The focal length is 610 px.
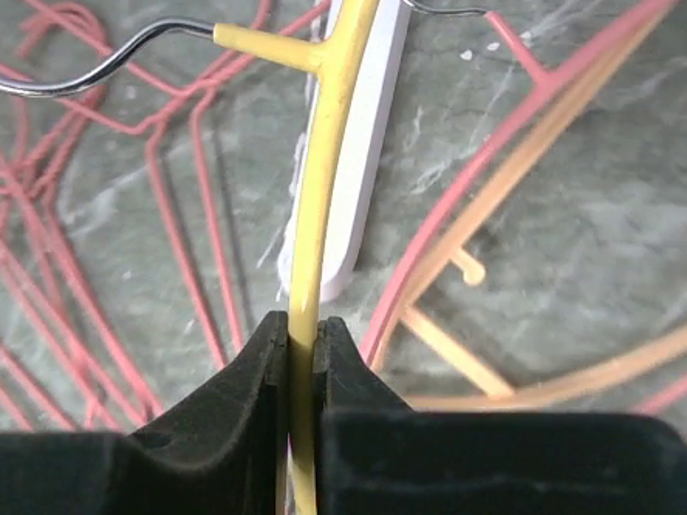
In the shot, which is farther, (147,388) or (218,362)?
(147,388)

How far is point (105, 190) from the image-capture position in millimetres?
329

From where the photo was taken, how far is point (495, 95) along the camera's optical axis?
249 mm

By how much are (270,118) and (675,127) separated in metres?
0.17

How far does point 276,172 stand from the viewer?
11.43 inches

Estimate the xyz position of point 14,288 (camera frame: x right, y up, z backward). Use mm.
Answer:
(-201, -19, -366)

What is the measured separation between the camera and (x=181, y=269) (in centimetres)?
31.9

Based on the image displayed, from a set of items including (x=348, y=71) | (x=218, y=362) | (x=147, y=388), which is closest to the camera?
(x=348, y=71)

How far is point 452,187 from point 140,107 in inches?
6.69

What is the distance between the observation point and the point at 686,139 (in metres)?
0.23

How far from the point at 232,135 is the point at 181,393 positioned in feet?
0.47

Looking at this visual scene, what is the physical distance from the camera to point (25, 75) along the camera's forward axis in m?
0.34

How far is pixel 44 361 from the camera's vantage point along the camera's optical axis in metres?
0.37

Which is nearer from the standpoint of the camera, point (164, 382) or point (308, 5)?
point (308, 5)

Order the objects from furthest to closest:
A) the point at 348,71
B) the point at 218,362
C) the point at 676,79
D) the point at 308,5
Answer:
1. the point at 218,362
2. the point at 308,5
3. the point at 676,79
4. the point at 348,71

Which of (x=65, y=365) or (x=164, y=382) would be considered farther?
(x=65, y=365)

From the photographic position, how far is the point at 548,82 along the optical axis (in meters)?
0.23

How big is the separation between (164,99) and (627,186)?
0.22m

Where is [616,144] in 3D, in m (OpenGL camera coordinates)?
(0.106, 0.044, -0.236)

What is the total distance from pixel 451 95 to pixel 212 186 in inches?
4.94

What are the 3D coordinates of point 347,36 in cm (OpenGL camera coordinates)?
(0.1, 4.0, -10.8)

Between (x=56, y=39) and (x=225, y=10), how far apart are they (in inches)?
4.23

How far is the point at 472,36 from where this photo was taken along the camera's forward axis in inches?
9.80
